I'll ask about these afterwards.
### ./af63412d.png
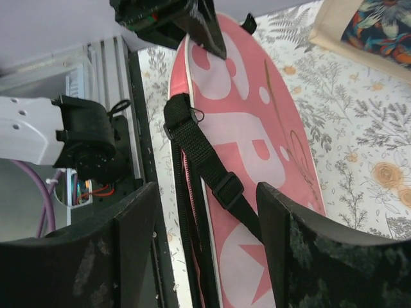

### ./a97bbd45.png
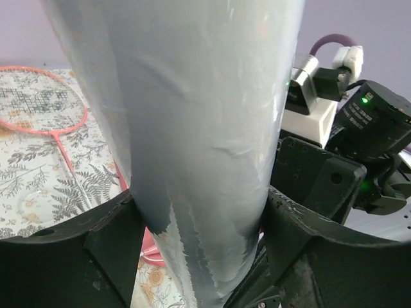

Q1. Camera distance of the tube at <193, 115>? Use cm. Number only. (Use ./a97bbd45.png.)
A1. 6.5

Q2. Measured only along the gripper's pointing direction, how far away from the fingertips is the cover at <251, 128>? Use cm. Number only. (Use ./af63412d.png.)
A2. 8.1

